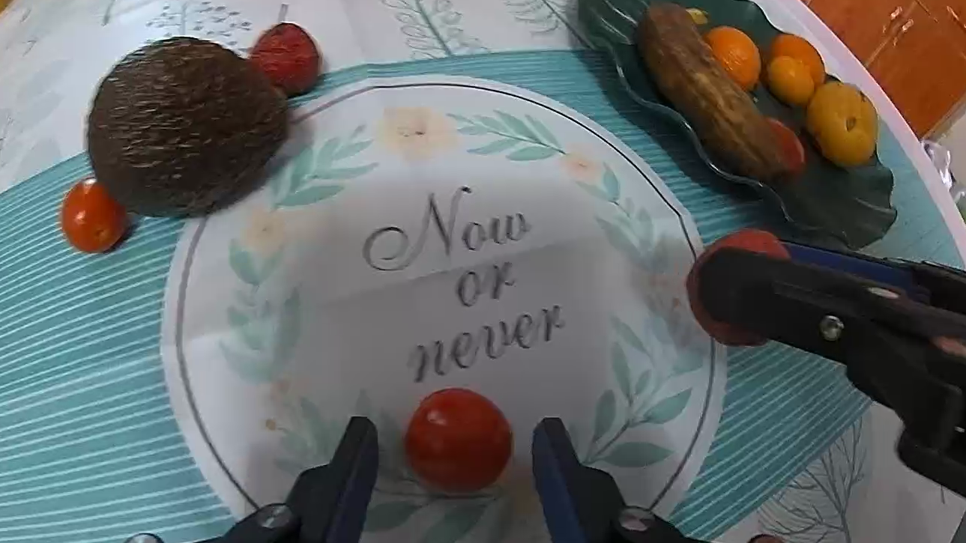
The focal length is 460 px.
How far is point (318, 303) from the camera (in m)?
0.142
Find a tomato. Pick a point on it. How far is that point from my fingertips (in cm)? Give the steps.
Where the fingertips would meet: at (447, 435), depth ≈ 13.1 cm
Tomato: at (459, 439), depth ≈ 11.0 cm
Ahead = object depth - fingertip depth = 11.0 - 13.1 = -2.1 cm
Right of the fingertips ≈ 0.3 cm
Down from the fingertips ≈ -0.4 cm
Distance = √(ahead² + right² + down²) = √((-2.1)² + 0.3² + (-0.4)²) = 2.2 cm
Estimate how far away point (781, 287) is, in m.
0.080
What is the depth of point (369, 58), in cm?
18.9
